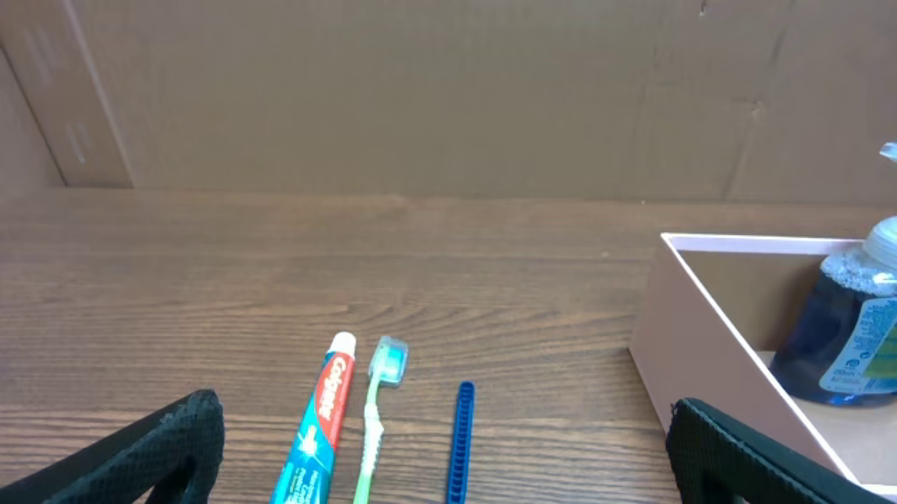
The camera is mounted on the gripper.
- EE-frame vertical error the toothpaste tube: 15 centimeters down
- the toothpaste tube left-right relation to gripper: left
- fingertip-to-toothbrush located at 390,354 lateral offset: 4 centimeters left
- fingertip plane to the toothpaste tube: 9 centimeters
